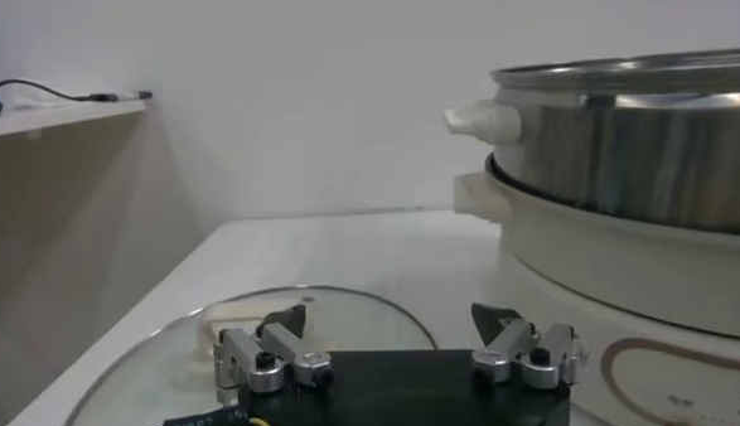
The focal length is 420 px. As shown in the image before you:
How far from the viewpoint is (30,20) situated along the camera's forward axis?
2.080 feet

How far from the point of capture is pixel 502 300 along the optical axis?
33.5 cm

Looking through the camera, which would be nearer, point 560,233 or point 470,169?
point 560,233

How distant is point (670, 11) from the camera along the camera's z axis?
0.576 meters

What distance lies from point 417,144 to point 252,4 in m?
0.321

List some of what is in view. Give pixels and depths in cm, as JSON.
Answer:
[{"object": "steamer", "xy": [642, 156], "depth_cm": 20.1}]

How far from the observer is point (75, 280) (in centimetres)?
78.2

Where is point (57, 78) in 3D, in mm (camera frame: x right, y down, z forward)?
(-505, -216, 660)

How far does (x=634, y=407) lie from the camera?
0.769 feet

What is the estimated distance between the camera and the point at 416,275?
0.481 metres

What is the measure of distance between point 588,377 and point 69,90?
2.635ft

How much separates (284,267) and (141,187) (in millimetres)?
359

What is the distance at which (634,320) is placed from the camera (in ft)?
0.749

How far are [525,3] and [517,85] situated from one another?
0.402 meters

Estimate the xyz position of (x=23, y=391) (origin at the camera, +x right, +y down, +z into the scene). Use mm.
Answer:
(-756, 388, 884)

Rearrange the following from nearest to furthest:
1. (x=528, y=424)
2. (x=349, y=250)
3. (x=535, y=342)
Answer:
1. (x=528, y=424)
2. (x=535, y=342)
3. (x=349, y=250)

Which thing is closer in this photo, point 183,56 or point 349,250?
point 349,250

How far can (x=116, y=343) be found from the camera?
399 millimetres
